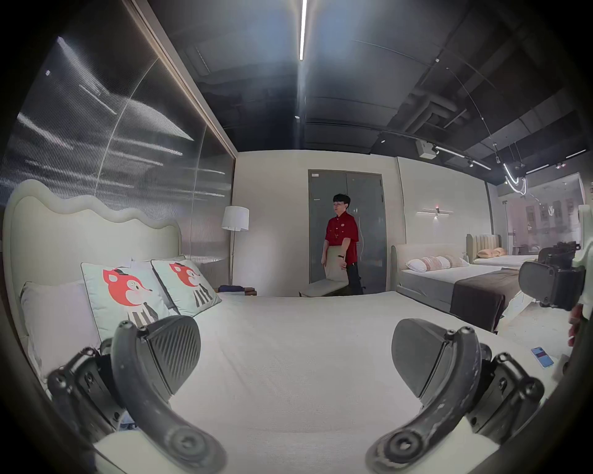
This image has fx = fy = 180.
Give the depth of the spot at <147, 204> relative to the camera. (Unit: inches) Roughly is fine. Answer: 41 inches
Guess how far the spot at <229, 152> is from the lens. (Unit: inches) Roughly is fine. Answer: 110 inches
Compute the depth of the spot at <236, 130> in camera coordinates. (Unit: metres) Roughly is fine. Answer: 3.18 metres
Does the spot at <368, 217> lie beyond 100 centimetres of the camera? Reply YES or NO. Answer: YES
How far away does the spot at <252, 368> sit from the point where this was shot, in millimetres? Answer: 455 millimetres
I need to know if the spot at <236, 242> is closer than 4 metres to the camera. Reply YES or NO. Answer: YES
